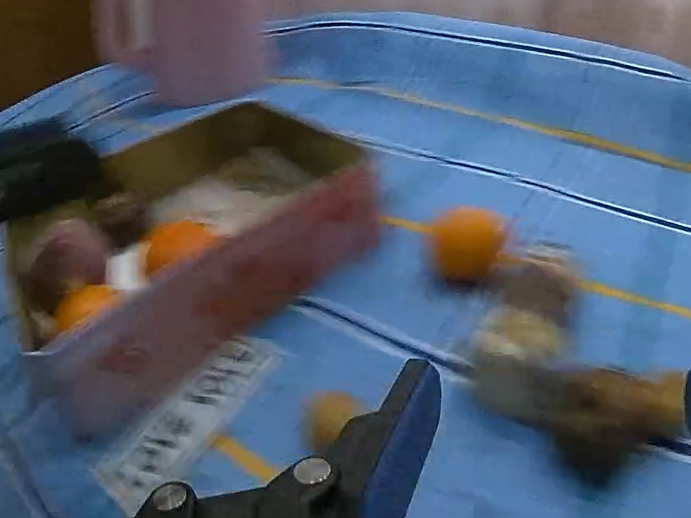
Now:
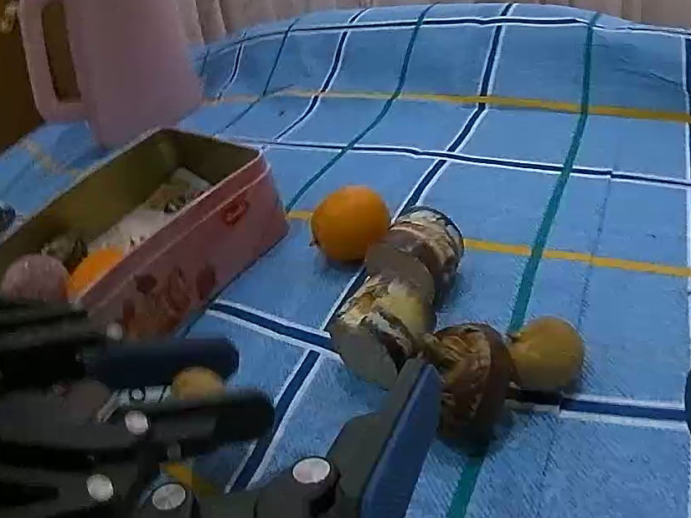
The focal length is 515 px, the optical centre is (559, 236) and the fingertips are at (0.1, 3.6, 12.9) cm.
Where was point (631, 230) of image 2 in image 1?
out of view
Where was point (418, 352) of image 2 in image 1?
[558, 389]
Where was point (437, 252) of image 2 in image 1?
[563, 290]
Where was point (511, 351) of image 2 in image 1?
[639, 395]
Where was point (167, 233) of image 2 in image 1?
[273, 220]
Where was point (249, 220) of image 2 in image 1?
[348, 219]
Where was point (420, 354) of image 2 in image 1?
[564, 391]
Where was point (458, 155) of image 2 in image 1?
[560, 190]
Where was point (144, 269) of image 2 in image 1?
[248, 255]
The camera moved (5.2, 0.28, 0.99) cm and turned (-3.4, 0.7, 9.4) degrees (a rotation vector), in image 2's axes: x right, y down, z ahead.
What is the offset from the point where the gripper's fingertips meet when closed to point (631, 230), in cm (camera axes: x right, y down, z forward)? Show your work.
In image 1: out of view, so can't triangulate
Estimated depth: about 25.4 cm
Right of the camera = (x - centre x) * depth / focal length = (631 - 559) * 25.4 / 515 = 3.6 cm
Down from the camera = (y - centre y) * depth / focal length = (230 - 236) * 25.4 / 515 = -0.3 cm
From the fingertips = (right, down, depth) - fingertips = (3.6, -0.3, 25.4) - (0.1, 3.6, 12.9) = (3.5, -3.9, 12.5) cm
Between the fingers? no
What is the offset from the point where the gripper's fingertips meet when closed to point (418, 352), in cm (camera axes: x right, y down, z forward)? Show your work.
In image 1: (558, 389)
Lens distortion: small
With the camera's turn undone = (558, 389) rotated by (3.4, -0.7, -9.4) degrees = (574, 355)
Shift in x = 574 - 418 = 156 px
Pixels from centre = 574 - 559 = 15 px
Depth = (focal length * move right - pixels from centre * move ahead) / shift = (515 * 5.2 - 15 * 0.99) / 156 = (2678 - 14.85) / 156 = 2663.15 / 156 = 17.1 cm
Right of the camera: about -4.9 cm
Down from the camera: about 4.0 cm
From the fingertips = (right, down, depth) - fingertips = (-4.9, 4.0, 17.1) - (0.1, 3.6, 12.9) = (-5.0, 0.4, 4.2) cm
Between the fingers? no
